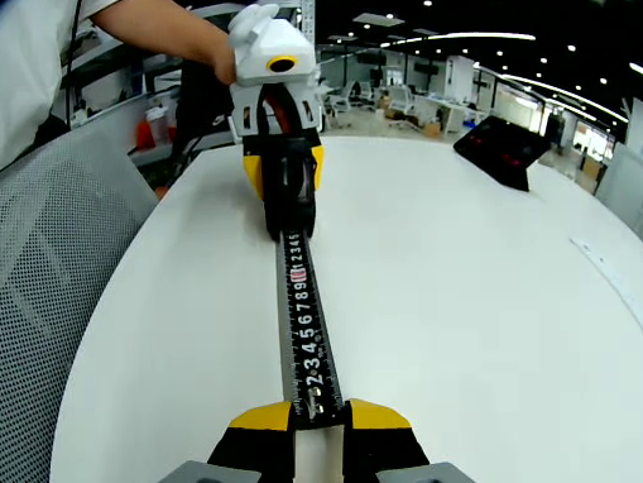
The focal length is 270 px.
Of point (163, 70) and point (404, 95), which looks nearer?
point (163, 70)

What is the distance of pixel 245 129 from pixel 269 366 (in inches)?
9.37

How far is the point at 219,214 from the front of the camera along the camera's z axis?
11.62 inches

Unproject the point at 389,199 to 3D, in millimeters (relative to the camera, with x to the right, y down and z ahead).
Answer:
(81, -51, 311)

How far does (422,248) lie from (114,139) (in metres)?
0.415

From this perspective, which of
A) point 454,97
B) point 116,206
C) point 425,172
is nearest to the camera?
point 116,206

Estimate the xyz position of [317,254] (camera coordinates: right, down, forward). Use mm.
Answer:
(-3, 11, 225)

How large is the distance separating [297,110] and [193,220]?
171 millimetres

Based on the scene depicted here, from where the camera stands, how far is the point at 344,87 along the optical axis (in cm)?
494.0

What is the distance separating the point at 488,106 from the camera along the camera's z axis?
4191 millimetres

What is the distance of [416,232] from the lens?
25.2cm

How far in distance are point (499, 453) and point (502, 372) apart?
55mm

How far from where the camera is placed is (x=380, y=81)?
4796 mm

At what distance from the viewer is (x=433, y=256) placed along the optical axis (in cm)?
22.2

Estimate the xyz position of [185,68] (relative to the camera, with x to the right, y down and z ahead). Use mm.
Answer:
(-577, -760, 866)

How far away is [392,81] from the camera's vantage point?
4.749 meters

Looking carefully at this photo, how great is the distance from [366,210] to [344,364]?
18.4 cm

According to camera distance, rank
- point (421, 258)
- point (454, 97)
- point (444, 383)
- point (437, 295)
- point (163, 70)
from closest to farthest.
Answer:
point (444, 383)
point (437, 295)
point (421, 258)
point (163, 70)
point (454, 97)

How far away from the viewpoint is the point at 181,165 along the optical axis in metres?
1.111

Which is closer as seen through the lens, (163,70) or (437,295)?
(437,295)

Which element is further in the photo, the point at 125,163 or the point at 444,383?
the point at 125,163

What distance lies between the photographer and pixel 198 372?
0.439 ft

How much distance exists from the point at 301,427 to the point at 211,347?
8.0 centimetres
